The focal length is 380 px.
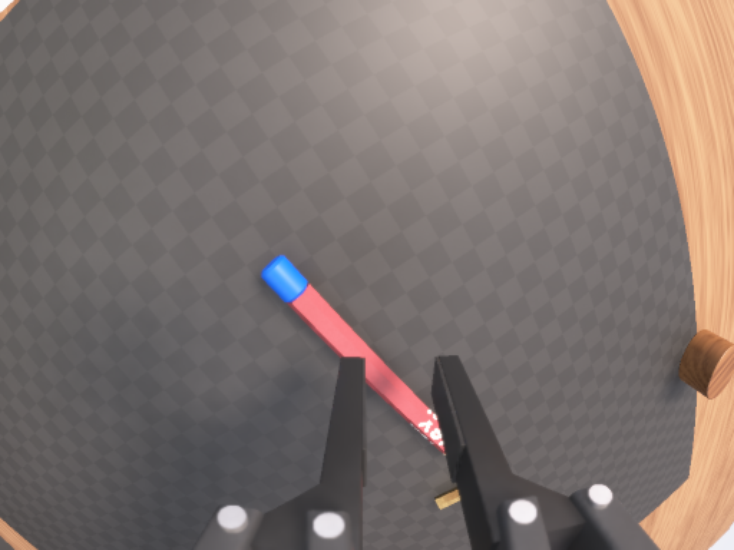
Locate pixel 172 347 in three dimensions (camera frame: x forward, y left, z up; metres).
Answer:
(0.117, 0.066, -0.025)

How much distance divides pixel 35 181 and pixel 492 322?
0.562ft

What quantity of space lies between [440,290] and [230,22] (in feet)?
0.36

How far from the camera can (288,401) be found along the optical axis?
5.09 inches

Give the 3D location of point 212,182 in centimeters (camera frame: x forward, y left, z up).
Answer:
(10.5, 4.6, 2.7)

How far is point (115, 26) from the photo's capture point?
0.08m

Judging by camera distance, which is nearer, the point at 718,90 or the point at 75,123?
the point at 75,123

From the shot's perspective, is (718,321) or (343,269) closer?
(343,269)

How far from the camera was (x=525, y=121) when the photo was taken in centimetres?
11.4

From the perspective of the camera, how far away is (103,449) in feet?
0.41

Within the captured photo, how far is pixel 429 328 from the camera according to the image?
0.13 metres

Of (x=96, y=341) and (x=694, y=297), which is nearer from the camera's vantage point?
(x=96, y=341)

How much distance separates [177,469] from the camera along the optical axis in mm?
131

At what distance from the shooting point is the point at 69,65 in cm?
8.4

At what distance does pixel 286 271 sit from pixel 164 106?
0.208 ft

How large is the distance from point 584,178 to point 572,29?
0.190ft

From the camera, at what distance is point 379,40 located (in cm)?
10.0
